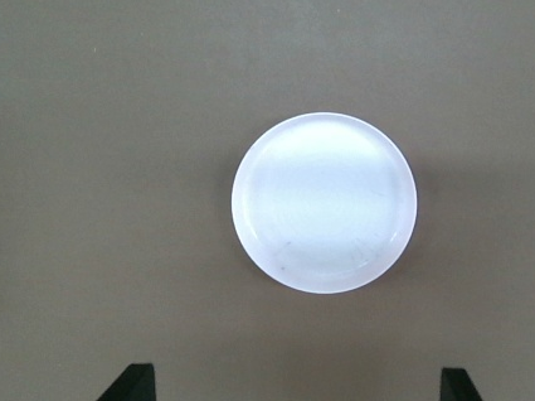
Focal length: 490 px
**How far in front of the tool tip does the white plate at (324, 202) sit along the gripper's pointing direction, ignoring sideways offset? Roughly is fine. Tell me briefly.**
Something like 34 cm.

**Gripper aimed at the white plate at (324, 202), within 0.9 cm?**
No

